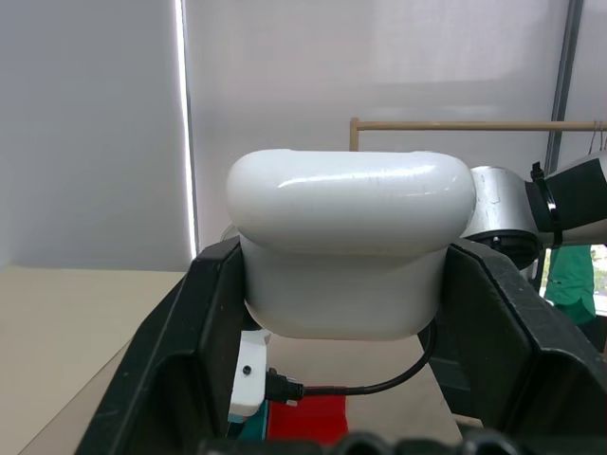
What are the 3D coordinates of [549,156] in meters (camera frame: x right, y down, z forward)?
(0.672, -0.199, 1.011)

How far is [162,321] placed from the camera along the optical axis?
0.212 feet

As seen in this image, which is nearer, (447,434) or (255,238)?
(255,238)

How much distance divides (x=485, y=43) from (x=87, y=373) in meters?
1.150

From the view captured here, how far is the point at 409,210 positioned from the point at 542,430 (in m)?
0.044

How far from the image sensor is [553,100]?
1.006 m

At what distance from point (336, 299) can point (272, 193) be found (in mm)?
32

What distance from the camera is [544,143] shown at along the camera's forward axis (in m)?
1.028

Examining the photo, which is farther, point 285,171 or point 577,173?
point 577,173

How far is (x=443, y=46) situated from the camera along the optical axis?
101.7cm

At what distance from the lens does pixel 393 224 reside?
0.073 metres

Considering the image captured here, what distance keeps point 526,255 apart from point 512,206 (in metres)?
0.039

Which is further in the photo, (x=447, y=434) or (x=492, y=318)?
(x=447, y=434)

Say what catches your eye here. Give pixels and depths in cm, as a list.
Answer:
- case (352,250): 7.9 cm

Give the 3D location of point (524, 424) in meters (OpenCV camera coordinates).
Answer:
(0.039, 0.035, 0.065)

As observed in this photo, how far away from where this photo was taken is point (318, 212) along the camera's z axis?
7.4 centimetres

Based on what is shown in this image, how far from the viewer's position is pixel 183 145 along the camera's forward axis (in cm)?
120.9

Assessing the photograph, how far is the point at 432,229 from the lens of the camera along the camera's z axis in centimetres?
7.4
